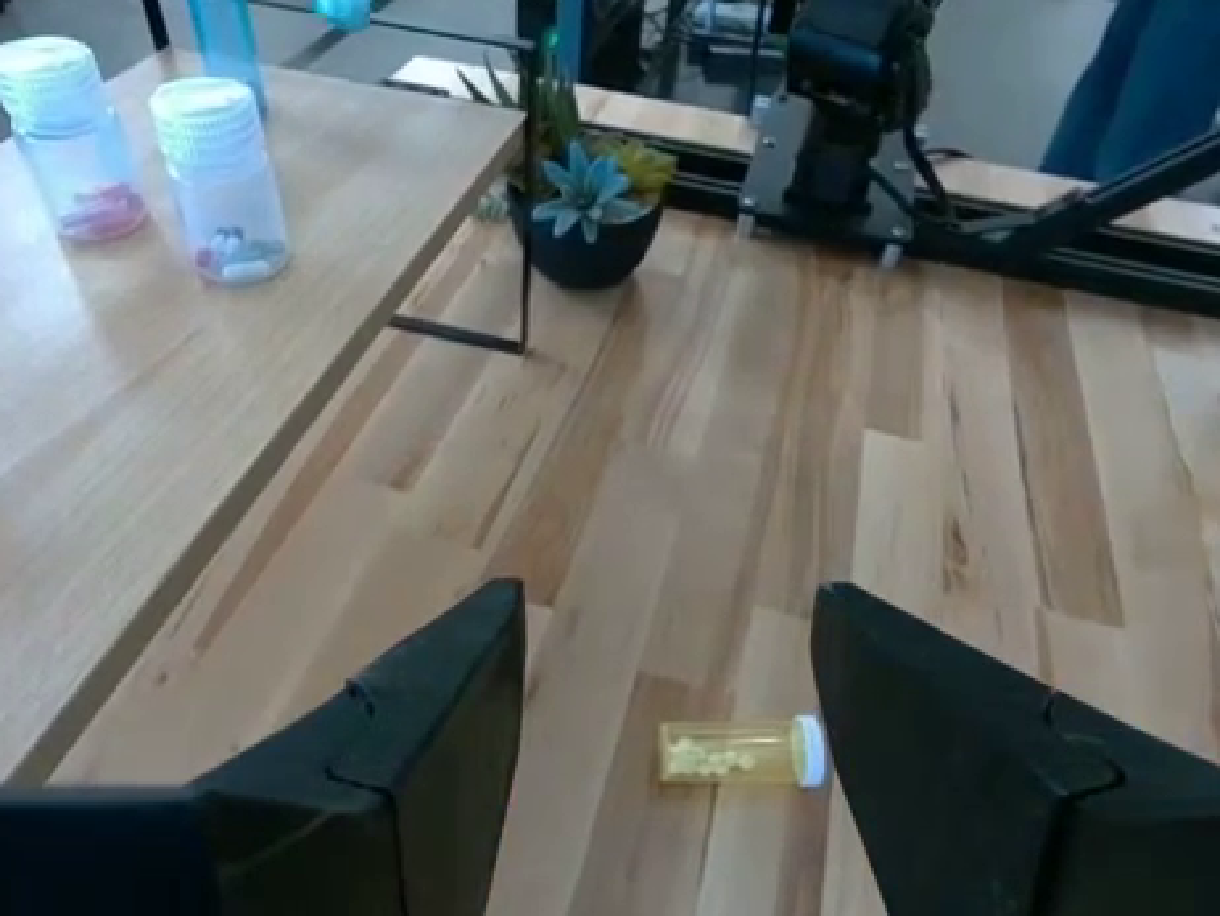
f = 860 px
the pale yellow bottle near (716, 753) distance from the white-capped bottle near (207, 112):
30 cm
